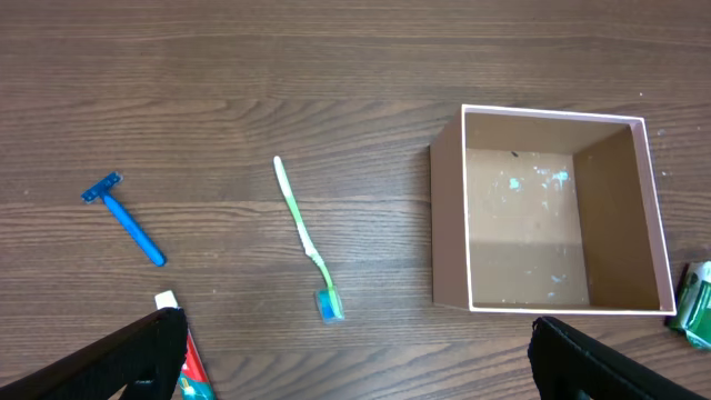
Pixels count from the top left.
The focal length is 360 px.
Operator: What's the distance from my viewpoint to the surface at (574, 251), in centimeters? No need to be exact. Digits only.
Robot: 42
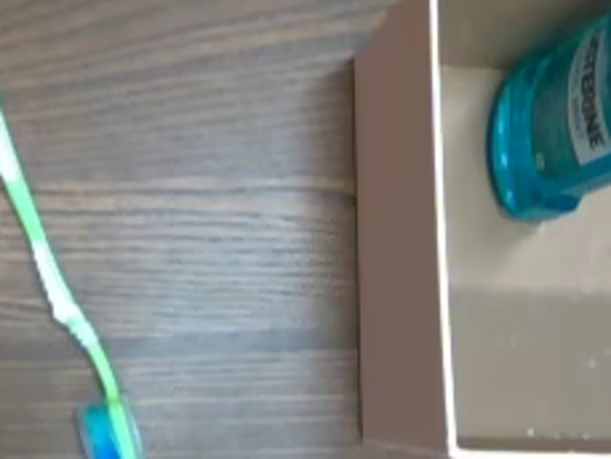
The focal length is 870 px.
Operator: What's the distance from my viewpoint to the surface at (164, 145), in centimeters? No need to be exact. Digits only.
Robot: 41
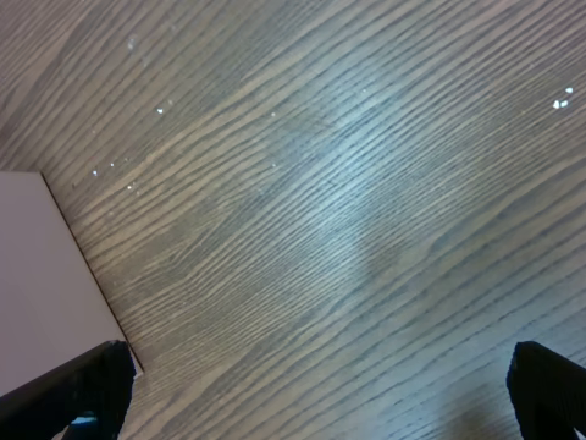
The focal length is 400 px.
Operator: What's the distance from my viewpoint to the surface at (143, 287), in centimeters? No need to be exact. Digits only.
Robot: 32
